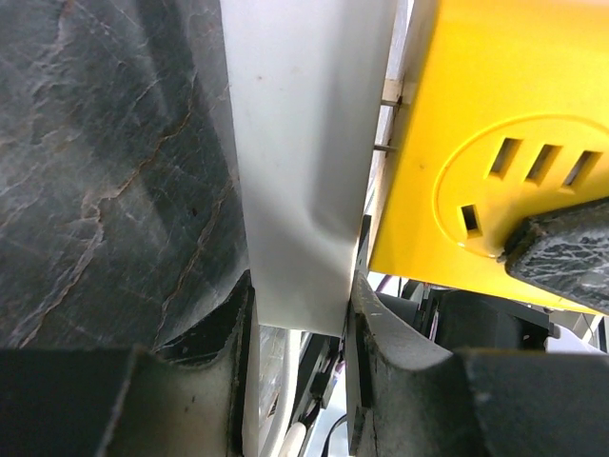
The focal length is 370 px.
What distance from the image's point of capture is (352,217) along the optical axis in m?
0.093

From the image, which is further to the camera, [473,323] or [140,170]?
[473,323]

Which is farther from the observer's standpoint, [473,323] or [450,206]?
[473,323]

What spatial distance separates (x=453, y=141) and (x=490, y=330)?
229mm

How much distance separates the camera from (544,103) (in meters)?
0.056

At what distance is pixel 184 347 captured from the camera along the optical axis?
7.4cm

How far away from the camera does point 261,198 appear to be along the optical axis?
9.4 cm

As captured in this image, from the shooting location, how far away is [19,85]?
0.216 ft

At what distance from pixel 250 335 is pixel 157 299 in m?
0.040

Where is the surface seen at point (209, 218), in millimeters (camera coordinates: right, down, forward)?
(-34, -4, 128)

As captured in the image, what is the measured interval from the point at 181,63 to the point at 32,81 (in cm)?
4.1

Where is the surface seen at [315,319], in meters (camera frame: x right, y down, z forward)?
(0.002, 0.030, 0.124)

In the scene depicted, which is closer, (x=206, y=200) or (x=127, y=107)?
(x=127, y=107)

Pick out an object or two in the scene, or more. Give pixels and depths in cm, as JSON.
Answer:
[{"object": "white block", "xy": [304, 143], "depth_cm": 8.2}, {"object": "yellow cube", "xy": [495, 143], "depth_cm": 6.2}]

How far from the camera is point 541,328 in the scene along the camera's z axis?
0.839 feet

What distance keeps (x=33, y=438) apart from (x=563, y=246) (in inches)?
3.03

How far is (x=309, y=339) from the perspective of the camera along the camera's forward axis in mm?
274

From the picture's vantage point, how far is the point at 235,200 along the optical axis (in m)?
0.141
